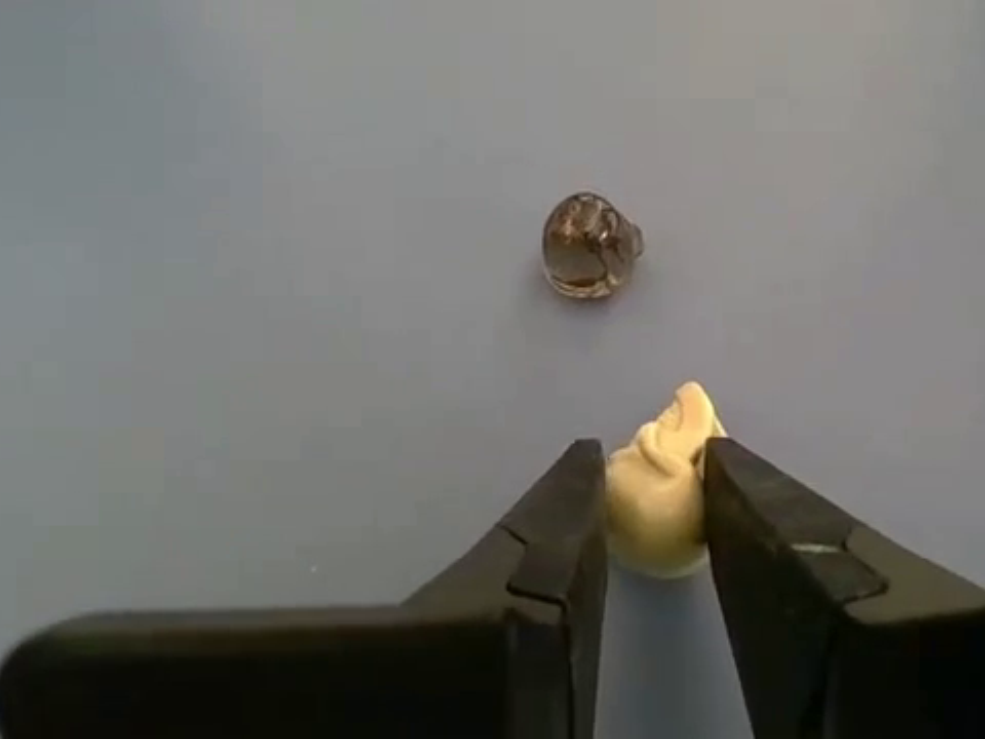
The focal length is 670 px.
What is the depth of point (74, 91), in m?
0.154
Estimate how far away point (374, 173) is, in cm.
15.2
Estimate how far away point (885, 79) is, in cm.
19.1
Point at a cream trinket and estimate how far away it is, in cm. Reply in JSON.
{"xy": [657, 493], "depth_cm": 9.9}
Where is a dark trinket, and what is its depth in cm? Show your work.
Pixel: (592, 245)
Endpoints: (549, 217), (625, 283)
Span in the image = √((625 − 549)² + (283 − 217)²) = 101 px
Actual span ≈ 2.1 cm
Distance = focal length × actual span / span in the image = 670 × 2.1 / 101 = 13.9 cm
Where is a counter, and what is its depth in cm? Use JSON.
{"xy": [179, 245], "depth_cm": 13.7}
